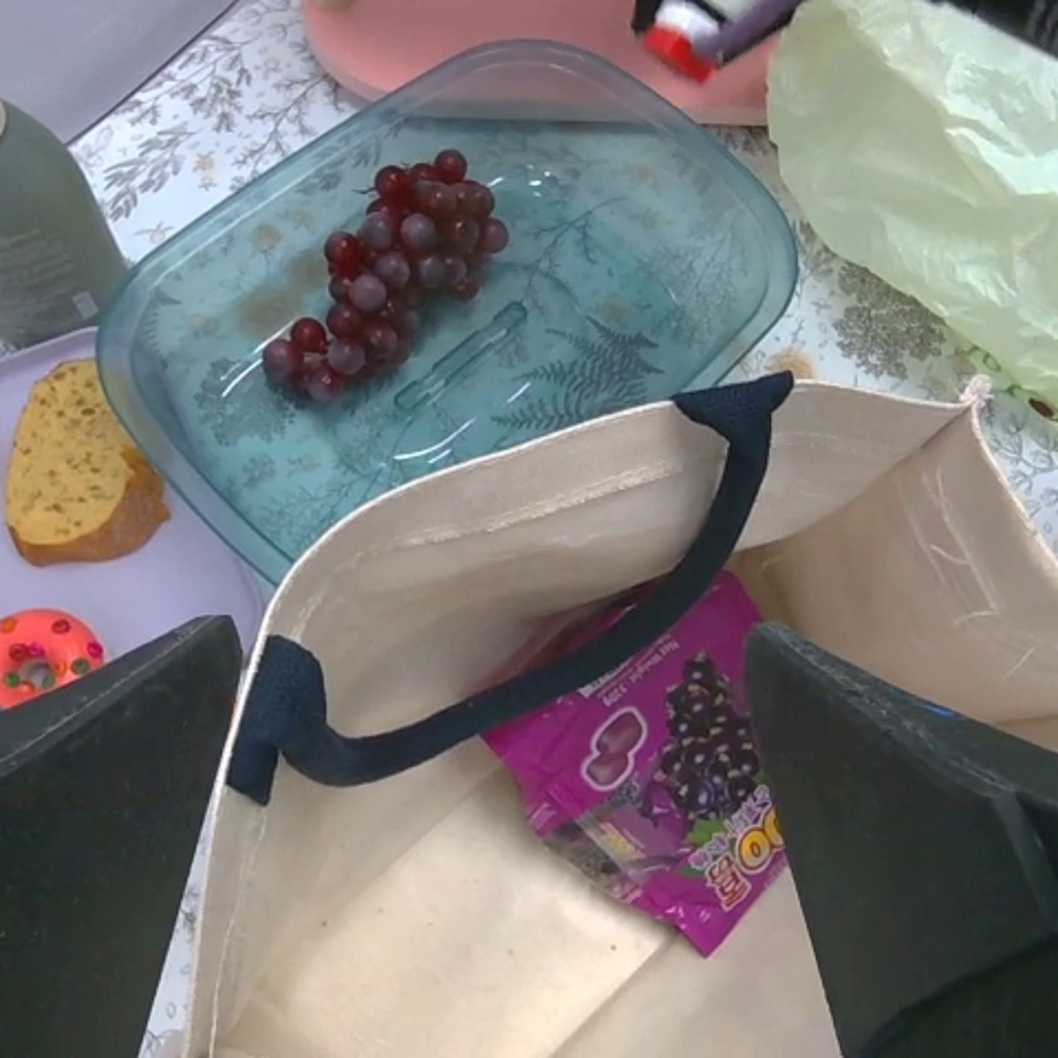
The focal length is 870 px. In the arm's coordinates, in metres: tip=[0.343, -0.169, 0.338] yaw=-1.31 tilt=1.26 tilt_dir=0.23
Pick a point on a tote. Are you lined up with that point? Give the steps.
Tote: at (389, 913)
Going straight down, the gripper lands at: (433, 803)
Gap right in the picture: about -0.020 m
Gap up in the picture: about -0.053 m
Picture right, in the arm's axes = (cos(yaw), sin(yaw)) = (cos(-1.31), sin(-1.31)) = (0.258, -0.966)
Picture up, in the arm's axes = (-sin(yaw), cos(yaw)) = (0.966, 0.258)
Move = gap right * picture right + gap up * picture up = -0.020 * (0.258, -0.966) + (-0.053) * (0.966, 0.258) = (-0.056, 0.006) m
Target = tip + move = (0.343, -0.169) + (-0.056, 0.006) = (0.287, -0.163) m
Distance to move = sqrt((-0.056)^2 + 0.006^2) = 0.056 m
Lined up (within 0.02 m)? 0.056 >= 0.02, so no
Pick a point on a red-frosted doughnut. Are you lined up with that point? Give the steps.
Red-frosted doughnut: at (31, 651)
Going straight down, the gripper lands at: (433, 803)
Gap right in the picture: about -0.197 m
Gap up in the picture: about 0.064 m
Picture right, in the arm's axes = (cos(yaw), sin(yaw)) = (cos(-1.31), sin(-1.31)) = (0.258, -0.966)
Picture up, in the arm's axes = (-sin(yaw), cos(yaw)) = (0.966, 0.258)
Move = gap right * picture right + gap up * picture up = -0.197 * (0.258, -0.966) + 0.064 * (0.966, 0.258) = (0.011, 0.207) m
Target = tip + move = (0.343, -0.169) + (0.011, 0.207) = (0.354, 0.038) m
Distance to move = sqrt(0.011^2 + 0.207^2) = 0.207 m
Lined up (within 0.02 m)? 0.207 >= 0.02, so no
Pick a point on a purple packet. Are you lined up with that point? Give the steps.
Purple packet: at (638, 772)
Going straight down, the gripper lands at: (433, 803)
Gap right in the picture: about 0.089 m
Gap up in the picture: about 0.009 m
Picture right, in the arm's axes = (cos(yaw), sin(yaw)) = (cos(-1.31), sin(-1.31)) = (0.258, -0.966)
Picture up, in the arm's axes = (-sin(yaw), cos(yaw)) = (0.966, 0.258)
Move = gap right * picture right + gap up * picture up = 0.089 * (0.258, -0.966) + 0.009 * (0.966, 0.258) = (0.032, -0.084) m
Target = tip + move = (0.343, -0.169) + (0.032, -0.084) = (0.375, -0.253) m
Distance to move = sqrt(0.032^2 + (-0.084)^2) = 0.090 m
Lined up (within 0.02 m)? 0.090 >= 0.02, so no
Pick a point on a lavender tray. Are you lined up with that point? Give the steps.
Lavender tray: at (184, 578)
Going straight down, the gripper lands at: (433, 803)
Gap right in the picture: about -0.138 m
Gap up in the picture: about 0.112 m
Picture right, in the arm's axes = (cos(yaw), sin(yaw)) = (cos(-1.31), sin(-1.31)) = (0.258, -0.966)
Picture up, in the arm's axes = (-sin(yaw), cos(yaw)) = (0.966, 0.258)
Move = gap right * picture right + gap up * picture up = -0.138 * (0.258, -0.966) + 0.112 * (0.966, 0.258) = (0.073, 0.162) m
Target = tip + move = (0.343, -0.169) + (0.073, 0.162) = (0.416, -0.007) m
Distance to move = sqrt(0.073^2 + 0.162^2) = 0.178 m
Lined up (within 0.02 m)? 0.178 >= 0.02, so no
